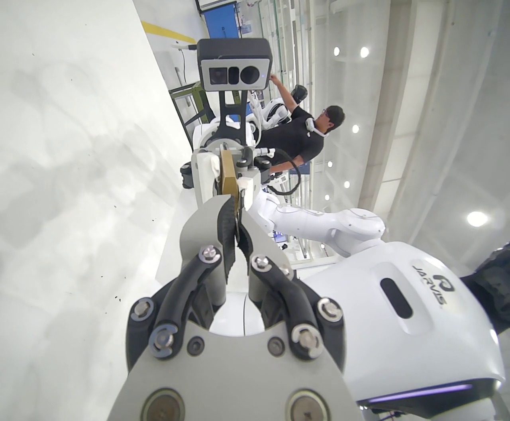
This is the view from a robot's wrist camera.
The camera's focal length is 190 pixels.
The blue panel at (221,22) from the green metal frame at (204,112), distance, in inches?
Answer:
Estimated: 195.1 in.
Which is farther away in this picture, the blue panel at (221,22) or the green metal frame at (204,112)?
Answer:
Looks like the blue panel.
